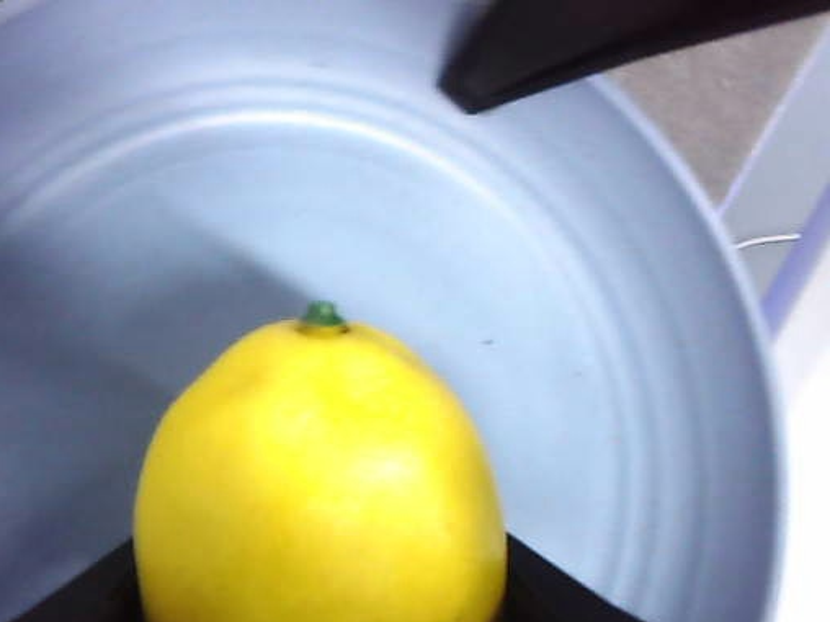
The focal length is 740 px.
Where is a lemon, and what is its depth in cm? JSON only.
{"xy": [319, 547], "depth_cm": 9.1}
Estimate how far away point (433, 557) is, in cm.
9.4
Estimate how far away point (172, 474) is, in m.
0.10
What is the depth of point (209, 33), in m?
0.17
